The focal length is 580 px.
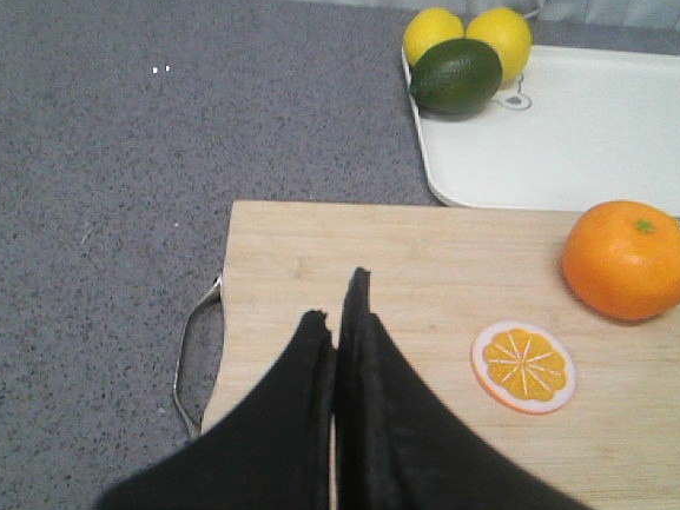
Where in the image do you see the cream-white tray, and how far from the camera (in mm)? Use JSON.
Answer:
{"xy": [558, 131], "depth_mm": 519}

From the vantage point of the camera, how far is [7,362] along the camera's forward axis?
0.321 m

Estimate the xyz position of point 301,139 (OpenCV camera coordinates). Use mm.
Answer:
(-33, -97, 481)

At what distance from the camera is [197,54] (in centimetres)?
55.8

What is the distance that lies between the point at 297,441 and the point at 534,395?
0.272 m

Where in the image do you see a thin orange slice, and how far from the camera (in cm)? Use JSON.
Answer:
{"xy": [522, 368], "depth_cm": 32.7}

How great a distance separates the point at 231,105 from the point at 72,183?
15.2cm

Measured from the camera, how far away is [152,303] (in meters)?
0.355

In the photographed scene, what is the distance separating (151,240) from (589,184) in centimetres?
34.3

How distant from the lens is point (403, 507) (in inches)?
2.45

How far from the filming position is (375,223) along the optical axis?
397 millimetres

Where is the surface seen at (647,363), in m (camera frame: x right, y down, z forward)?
(0.180, 0.063, 0.342)

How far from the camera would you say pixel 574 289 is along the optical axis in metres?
0.363

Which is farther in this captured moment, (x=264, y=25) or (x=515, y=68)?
(x=264, y=25)

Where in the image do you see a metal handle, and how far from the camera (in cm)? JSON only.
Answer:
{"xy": [193, 343], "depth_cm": 33.9}

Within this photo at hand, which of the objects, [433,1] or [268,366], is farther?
[433,1]

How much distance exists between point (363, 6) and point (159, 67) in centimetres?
26.6

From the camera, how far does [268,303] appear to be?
344mm

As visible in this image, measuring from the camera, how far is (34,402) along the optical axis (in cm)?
30.7

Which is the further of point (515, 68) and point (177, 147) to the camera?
point (515, 68)
